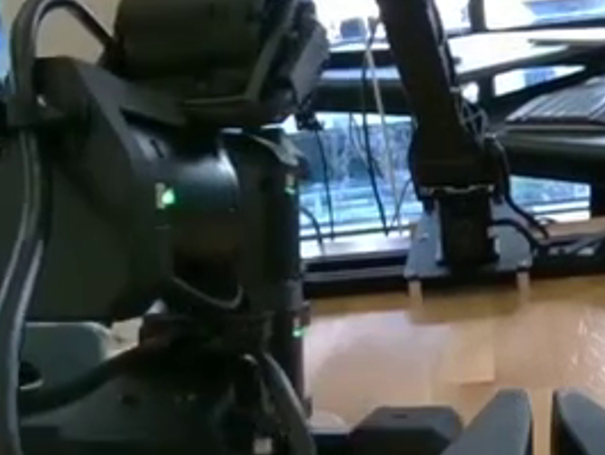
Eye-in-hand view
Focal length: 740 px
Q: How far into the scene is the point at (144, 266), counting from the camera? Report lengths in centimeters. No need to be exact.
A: about 23 cm
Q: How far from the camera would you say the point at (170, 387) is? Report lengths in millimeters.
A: about 270 mm
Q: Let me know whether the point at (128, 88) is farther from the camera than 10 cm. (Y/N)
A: Y
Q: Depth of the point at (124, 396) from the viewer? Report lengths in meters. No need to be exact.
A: about 0.27 m
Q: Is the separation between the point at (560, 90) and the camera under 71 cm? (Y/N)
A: N
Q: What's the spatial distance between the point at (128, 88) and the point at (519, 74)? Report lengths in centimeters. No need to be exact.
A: about 109 cm
